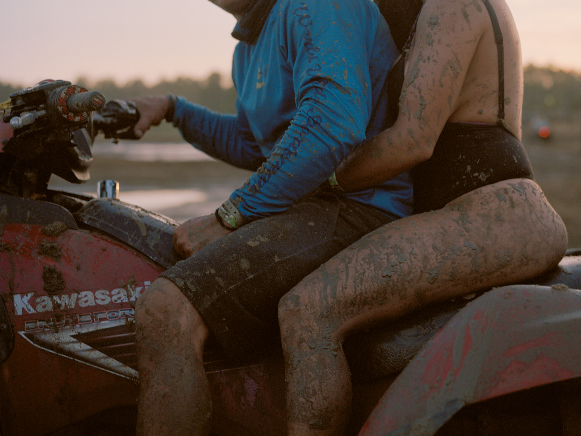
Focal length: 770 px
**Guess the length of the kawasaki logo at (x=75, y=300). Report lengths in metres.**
About 0.28 metres

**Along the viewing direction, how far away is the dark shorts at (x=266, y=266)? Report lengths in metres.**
About 1.54 metres

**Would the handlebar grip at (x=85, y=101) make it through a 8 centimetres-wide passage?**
Yes

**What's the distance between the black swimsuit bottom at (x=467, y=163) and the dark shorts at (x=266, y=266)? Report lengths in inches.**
About 19 inches

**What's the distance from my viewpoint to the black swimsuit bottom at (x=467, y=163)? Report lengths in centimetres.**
About 162 centimetres

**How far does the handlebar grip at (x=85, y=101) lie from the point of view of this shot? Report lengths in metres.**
About 1.59 metres

